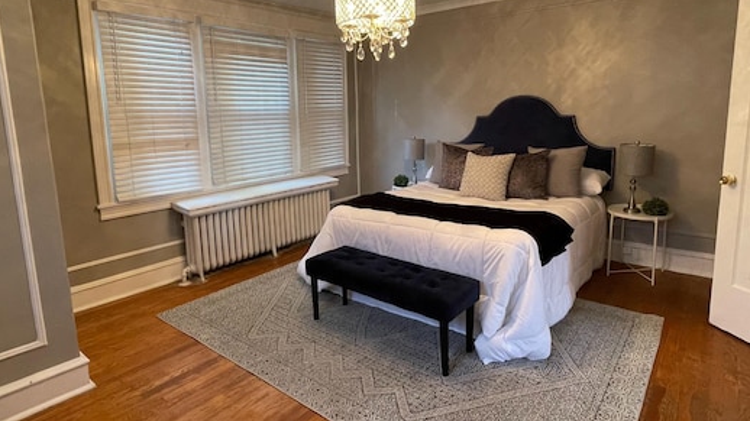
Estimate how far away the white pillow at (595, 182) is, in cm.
357.0
